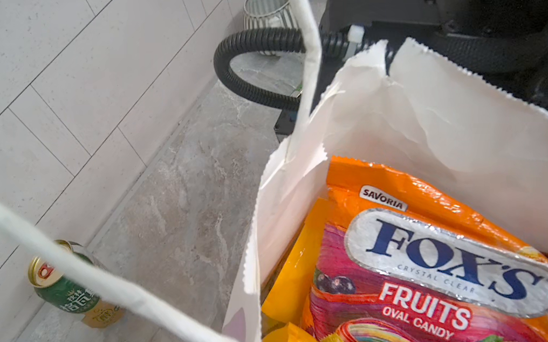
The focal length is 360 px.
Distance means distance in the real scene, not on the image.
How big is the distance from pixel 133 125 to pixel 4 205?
219 mm

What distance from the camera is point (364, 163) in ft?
0.696

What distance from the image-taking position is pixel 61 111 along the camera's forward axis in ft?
1.532

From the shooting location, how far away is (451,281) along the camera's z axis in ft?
0.664

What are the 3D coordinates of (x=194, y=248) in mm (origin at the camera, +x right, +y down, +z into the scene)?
(-109, 99, 467)

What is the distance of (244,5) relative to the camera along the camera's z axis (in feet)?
2.460

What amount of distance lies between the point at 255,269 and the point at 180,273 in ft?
1.234

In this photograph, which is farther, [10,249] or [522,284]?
[10,249]

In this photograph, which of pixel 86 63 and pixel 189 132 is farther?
pixel 189 132

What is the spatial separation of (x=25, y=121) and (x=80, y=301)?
226 mm

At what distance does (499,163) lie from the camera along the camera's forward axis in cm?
19.8

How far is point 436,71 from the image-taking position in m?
0.189

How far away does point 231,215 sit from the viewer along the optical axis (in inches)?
19.17

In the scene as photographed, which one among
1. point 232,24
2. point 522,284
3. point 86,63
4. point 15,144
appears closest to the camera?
point 522,284

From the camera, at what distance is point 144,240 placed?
19.36 inches

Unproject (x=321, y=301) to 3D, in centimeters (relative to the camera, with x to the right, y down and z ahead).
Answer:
(2.7, 7.4, 21.3)

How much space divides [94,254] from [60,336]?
11.4cm

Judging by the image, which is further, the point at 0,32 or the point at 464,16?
the point at 0,32

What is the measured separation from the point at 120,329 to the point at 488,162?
0.416 meters

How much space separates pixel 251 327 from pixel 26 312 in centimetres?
52.7

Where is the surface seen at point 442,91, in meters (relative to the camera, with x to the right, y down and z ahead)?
(0.079, -0.034, 0.191)

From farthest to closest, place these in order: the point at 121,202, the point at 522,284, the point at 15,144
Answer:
the point at 121,202 > the point at 15,144 > the point at 522,284

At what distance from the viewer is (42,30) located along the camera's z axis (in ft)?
1.414
